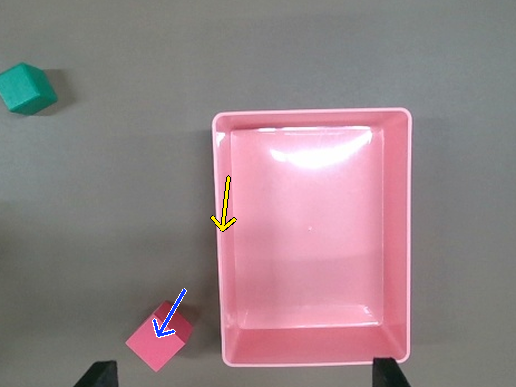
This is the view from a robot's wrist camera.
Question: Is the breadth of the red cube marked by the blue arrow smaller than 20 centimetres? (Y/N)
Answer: Y

